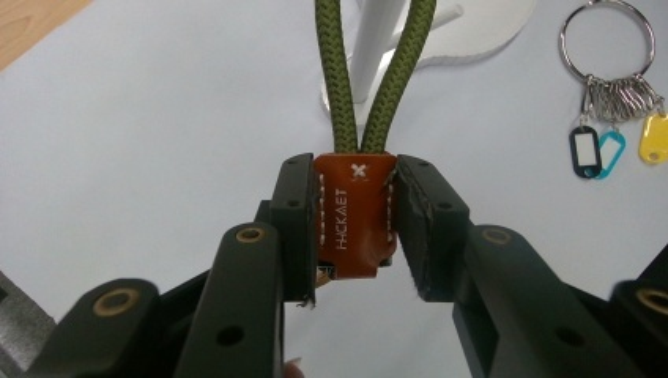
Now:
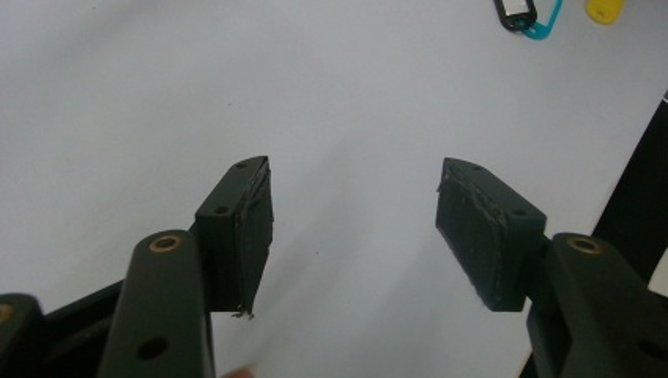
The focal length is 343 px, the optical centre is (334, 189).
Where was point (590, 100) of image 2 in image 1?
[624, 227]
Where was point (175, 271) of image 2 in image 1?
on the gripper
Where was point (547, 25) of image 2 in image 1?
[607, 169]
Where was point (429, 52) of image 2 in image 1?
[517, 192]
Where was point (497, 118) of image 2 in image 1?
[555, 242]
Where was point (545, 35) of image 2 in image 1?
[604, 175]
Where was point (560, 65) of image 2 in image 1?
[609, 199]
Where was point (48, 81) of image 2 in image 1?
hidden
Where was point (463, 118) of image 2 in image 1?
[533, 243]
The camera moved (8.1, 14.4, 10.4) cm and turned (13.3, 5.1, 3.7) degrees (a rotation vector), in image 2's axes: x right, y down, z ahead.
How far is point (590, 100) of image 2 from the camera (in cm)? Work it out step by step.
In image 1: (624, 227)
Lens distortion: small
With the camera's turn undone = (624, 227) rotated by (-13.3, -5.1, -3.7) degrees = (591, 288)
Shift in y = 288 - 100 = 188 px
Pixels from centre = 288 - 189 = 99 px
Depth = (focal length · move down - pixels from centre · move ahead) / shift = (343 · 14.4 - 99 · 10.4) / 188 = (4939.2 - 1029.6) / 188 = 3909.6 / 188 = 20.8 cm
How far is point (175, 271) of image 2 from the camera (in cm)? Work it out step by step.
In image 1: it moves with the camera, so can't triangulate
Depth ≈ 6.7 cm
